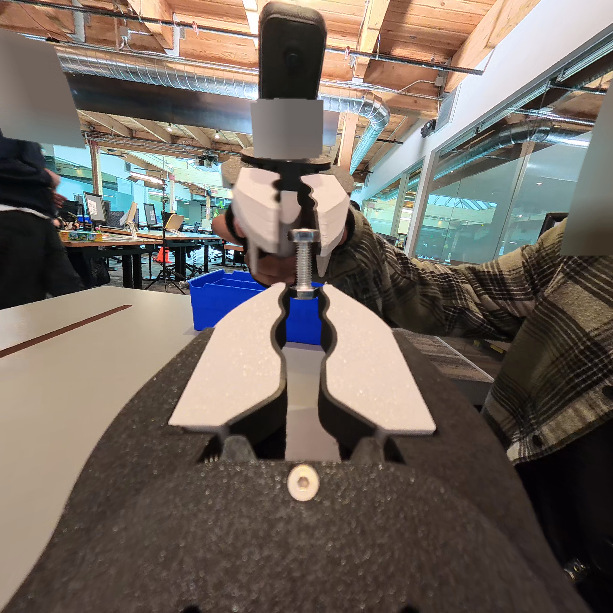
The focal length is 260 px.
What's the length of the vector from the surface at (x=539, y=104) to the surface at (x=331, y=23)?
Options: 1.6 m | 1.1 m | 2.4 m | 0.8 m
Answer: 2.4 m
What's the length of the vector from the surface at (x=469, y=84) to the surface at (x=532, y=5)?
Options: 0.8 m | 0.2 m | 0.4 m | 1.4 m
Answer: 0.8 m
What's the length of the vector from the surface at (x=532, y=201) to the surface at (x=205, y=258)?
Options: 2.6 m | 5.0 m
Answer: 5.0 m
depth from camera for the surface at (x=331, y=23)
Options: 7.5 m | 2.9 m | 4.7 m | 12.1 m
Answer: 2.9 m
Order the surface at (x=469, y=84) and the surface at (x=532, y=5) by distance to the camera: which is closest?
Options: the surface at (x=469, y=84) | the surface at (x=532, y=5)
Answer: the surface at (x=532, y=5)
